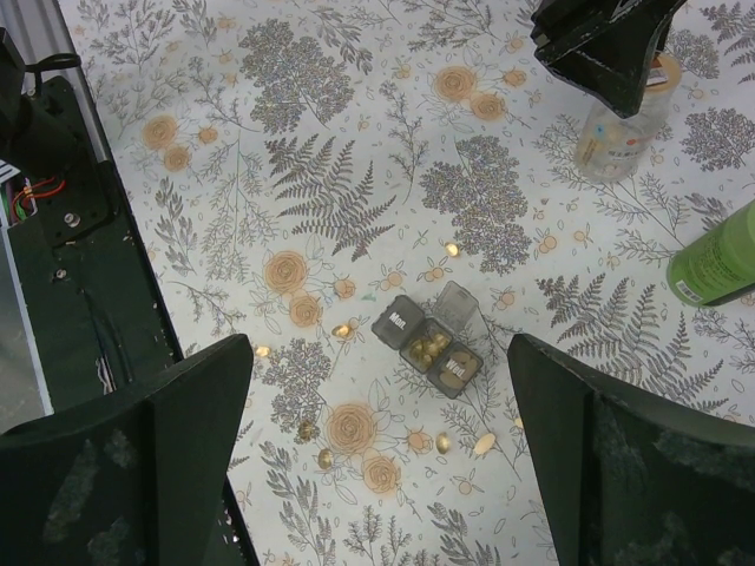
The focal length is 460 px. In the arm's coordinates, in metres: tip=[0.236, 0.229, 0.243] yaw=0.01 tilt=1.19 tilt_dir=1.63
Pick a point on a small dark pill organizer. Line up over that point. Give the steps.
Small dark pill organizer: at (402, 324)
Where the gripper would land: (422, 402)
Error right in the picture ≈ -0.011 m
Error up in the picture ≈ 0.057 m
Picture right, in the arm's axes = (cos(yaw), sin(yaw)) = (cos(0.01), sin(0.01)) = (1.000, 0.010)
Picture up, in the arm's axes = (-sin(yaw), cos(yaw)) = (-0.010, 1.000)
Move = error right × picture right + error up × picture up = -0.011 × (1.000, 0.010) + 0.057 × (-0.010, 1.000) = (-0.012, 0.057) m
Target = tip + move = (0.236, 0.229) + (-0.012, 0.057) = (0.224, 0.286) m
Length of the move = √((-0.012)² + 0.057²) = 0.058 m
Lined up before moving (within 0.02 m)? 0.058 ≥ 0.02, so no
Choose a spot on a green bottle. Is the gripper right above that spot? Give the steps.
Green bottle: at (711, 271)
Where the gripper would land: (422, 402)
Error right in the picture ≈ 0.200 m
Error up in the picture ≈ 0.075 m
Picture right, in the arm's axes = (cos(yaw), sin(yaw)) = (cos(0.01), sin(0.01)) = (1.000, 0.010)
Picture up, in the arm's axes = (-sin(yaw), cos(yaw)) = (-0.010, 1.000)
Move = error right × picture right + error up × picture up = 0.200 × (1.000, 0.010) + 0.075 × (-0.010, 1.000) = (0.199, 0.077) m
Target = tip + move = (0.236, 0.229) + (0.199, 0.077) = (0.435, 0.306) m
Length of the move = √(0.199² + 0.077²) = 0.213 m
Lined up (within 0.02 m)? 0.213 ≥ 0.02, so no
